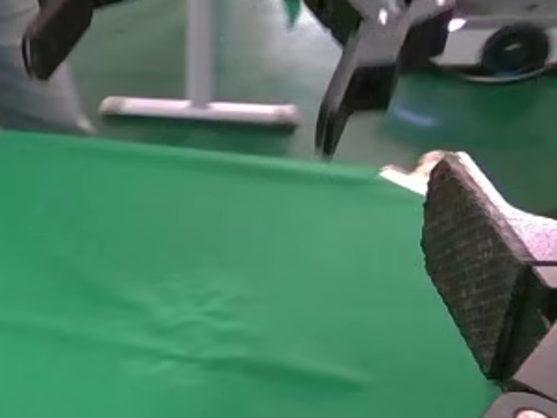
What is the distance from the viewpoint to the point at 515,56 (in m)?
2.563

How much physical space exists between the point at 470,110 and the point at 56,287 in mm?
1942

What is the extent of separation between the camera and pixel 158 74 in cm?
261.7

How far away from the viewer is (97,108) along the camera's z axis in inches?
95.04

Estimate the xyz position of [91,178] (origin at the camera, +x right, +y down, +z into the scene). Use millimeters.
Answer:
(-212, -34, 892)

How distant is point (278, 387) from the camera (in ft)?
2.319

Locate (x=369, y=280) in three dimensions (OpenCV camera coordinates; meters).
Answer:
(0.082, 0.067, 0.818)

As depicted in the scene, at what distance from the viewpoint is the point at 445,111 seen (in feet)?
8.153

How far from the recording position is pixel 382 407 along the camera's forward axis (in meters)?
0.706

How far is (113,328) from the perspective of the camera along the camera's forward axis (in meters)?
0.732

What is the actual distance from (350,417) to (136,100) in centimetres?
181.7

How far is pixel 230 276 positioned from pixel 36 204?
0.229 metres

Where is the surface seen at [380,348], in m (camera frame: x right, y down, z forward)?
(0.084, 0.121, 0.755)

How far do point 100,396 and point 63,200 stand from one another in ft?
0.856

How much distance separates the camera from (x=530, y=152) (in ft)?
7.726

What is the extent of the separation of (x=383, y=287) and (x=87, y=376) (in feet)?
0.976

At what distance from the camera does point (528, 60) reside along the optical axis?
2582mm
